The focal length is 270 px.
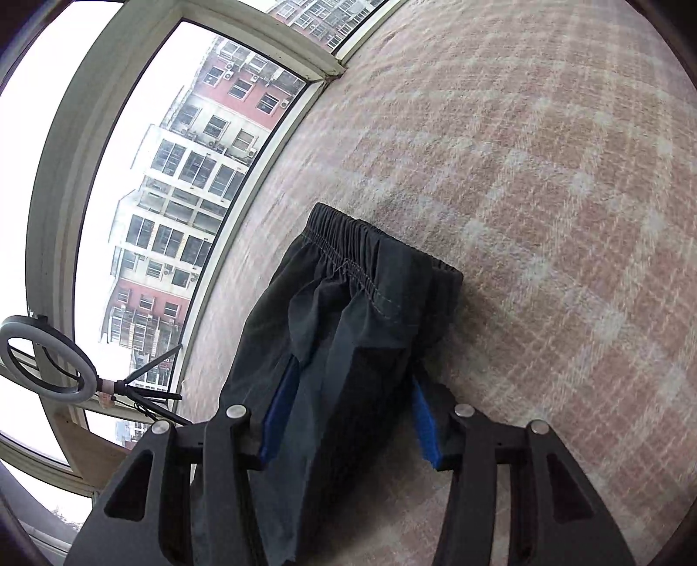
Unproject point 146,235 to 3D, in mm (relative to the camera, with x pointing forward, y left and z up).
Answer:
(422, 417, 110)

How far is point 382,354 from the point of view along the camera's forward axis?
102 mm

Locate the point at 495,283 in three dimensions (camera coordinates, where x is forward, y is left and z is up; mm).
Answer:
(106, -65, 3)

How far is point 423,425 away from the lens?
3.23 inches

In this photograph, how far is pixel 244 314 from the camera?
311 mm

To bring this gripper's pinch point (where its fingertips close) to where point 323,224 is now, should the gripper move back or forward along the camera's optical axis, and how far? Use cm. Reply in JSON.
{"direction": "forward", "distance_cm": 5.6}

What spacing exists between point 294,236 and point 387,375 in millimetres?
196

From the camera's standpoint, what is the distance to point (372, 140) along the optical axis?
8.35 inches

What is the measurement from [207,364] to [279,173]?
334mm

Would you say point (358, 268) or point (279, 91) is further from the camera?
point (279, 91)

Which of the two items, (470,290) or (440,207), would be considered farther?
(440,207)

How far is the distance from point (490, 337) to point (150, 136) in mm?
577

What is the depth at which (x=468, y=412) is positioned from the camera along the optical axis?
0.08 m

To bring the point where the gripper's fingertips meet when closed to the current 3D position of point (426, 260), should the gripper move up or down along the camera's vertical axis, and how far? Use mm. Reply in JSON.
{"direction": "up", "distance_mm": 48}

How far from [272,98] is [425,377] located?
53.9cm

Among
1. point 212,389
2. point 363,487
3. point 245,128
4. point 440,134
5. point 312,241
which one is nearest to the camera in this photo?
point 363,487

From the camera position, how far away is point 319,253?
193 millimetres

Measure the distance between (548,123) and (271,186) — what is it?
381mm

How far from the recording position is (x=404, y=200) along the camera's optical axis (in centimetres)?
16.2

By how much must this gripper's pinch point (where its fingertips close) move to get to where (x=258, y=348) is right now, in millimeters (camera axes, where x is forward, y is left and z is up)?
(69, 73, -10)

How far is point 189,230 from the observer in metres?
0.47

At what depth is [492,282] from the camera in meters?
0.11

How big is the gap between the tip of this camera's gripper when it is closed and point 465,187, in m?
0.11

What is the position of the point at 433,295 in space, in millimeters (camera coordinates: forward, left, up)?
(106, -34, -3)

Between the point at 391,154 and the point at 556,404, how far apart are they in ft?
0.63

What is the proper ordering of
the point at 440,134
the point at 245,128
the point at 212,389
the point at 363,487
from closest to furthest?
the point at 363,487
the point at 440,134
the point at 212,389
the point at 245,128

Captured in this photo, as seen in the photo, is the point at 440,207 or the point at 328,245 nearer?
the point at 440,207
